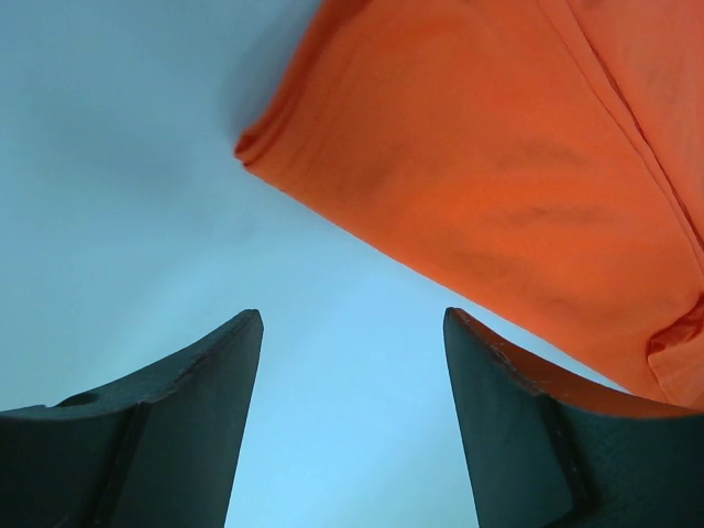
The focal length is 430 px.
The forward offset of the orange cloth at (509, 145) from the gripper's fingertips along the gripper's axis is 8.5cm.
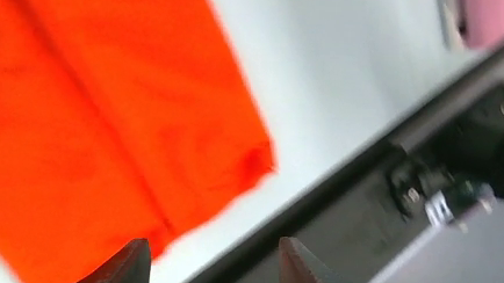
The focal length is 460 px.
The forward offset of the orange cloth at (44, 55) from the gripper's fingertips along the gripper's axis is 17.4cm.
